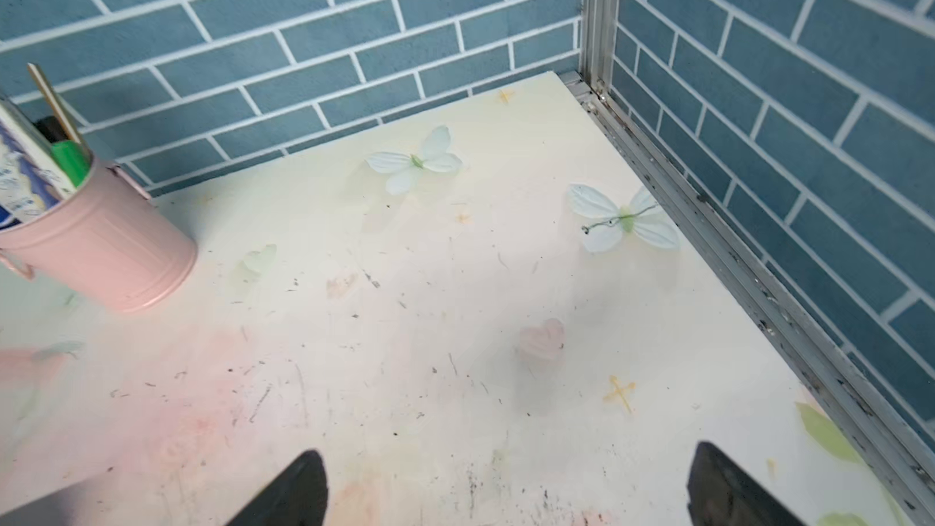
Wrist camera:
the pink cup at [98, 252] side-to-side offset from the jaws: left by 34 centimeters
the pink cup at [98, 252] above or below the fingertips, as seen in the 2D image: above
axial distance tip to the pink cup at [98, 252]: 23 centimeters
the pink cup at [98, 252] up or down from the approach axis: down
